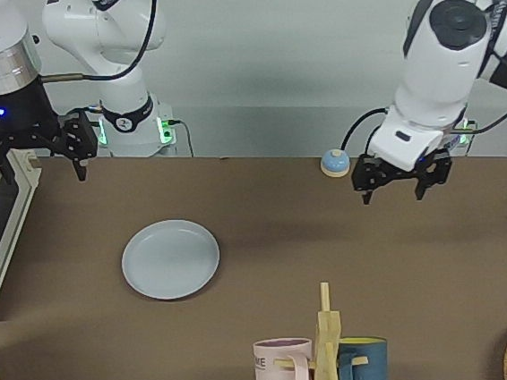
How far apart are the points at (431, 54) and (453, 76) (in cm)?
3.8
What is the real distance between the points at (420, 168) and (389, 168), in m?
0.051
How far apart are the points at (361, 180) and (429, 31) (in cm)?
26.4
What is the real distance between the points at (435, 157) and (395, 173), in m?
0.069
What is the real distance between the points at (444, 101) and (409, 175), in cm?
19.1
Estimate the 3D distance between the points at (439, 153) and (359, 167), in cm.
12.5
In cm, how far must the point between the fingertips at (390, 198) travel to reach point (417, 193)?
4.5
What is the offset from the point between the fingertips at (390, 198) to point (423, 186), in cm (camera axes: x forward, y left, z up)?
-2.8, -4.8, 1.6
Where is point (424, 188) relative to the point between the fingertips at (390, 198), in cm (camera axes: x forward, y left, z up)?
-2.8, -4.9, 1.3
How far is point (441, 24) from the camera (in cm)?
61.9
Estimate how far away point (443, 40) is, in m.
0.619
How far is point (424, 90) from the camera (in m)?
0.670
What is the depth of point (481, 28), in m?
0.620
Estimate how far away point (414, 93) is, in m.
0.684
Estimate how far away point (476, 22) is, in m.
0.619
